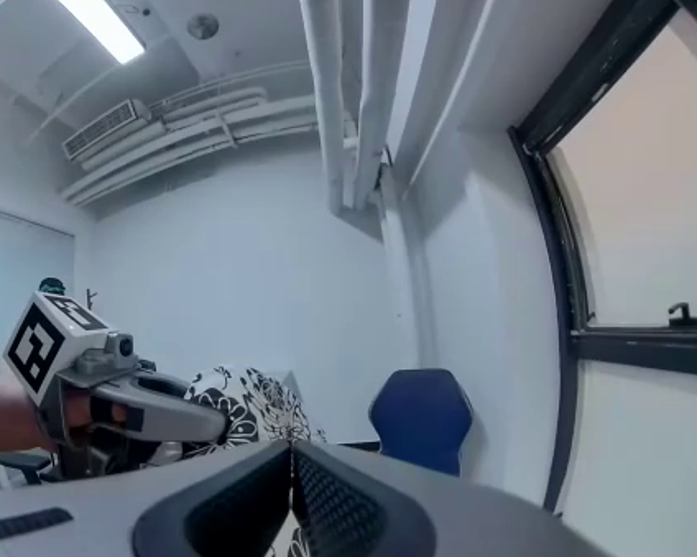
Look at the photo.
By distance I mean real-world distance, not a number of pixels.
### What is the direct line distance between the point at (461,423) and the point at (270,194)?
2.12 m

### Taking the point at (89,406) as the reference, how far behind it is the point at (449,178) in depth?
1.10 m

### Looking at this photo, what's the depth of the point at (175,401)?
0.14 m

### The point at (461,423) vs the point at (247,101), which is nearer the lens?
the point at (461,423)

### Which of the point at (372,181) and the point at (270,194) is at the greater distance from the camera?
the point at (270,194)

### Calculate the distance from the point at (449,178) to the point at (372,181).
0.57 m

